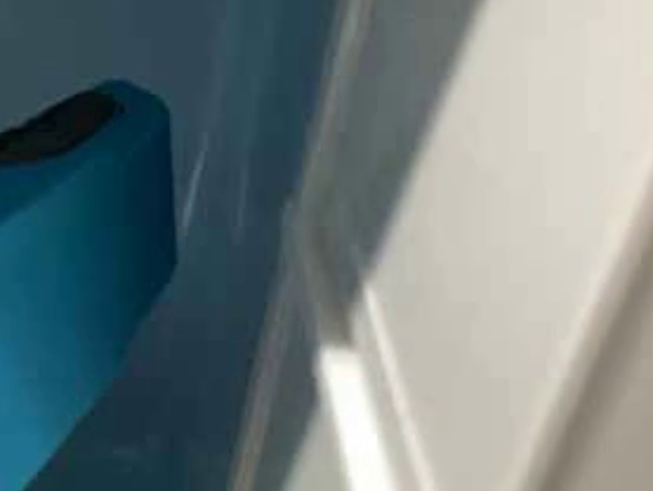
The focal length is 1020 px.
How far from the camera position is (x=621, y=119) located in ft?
0.231

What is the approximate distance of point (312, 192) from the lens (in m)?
0.141

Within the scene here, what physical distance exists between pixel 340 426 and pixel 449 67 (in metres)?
0.037

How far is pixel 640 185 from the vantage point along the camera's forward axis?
67 millimetres

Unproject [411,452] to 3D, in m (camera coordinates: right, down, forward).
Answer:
(0.008, 0.019, 0.095)

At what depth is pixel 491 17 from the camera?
0.305 feet

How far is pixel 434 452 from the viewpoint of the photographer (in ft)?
0.296

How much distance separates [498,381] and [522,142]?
0.062ft

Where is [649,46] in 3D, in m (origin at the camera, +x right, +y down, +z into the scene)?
(0.020, -0.012, 0.069)

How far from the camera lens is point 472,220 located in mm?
90

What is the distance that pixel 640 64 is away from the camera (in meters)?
0.069

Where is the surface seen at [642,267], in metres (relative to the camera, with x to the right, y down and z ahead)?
(0.020, 0.002, 0.068)

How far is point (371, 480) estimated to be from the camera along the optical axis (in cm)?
9.8

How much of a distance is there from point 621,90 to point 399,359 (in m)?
0.040

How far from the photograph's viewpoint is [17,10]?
0.254 meters
